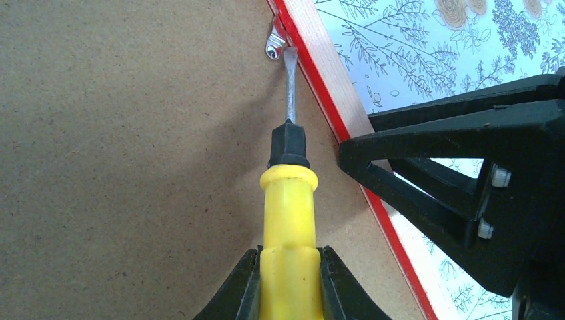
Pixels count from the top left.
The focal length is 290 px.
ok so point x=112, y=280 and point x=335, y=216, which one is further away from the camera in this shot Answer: point x=335, y=216
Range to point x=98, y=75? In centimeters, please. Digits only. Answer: 9.6
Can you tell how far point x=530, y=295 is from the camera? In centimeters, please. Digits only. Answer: 8.6
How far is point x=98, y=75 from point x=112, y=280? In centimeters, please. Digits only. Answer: 6.8
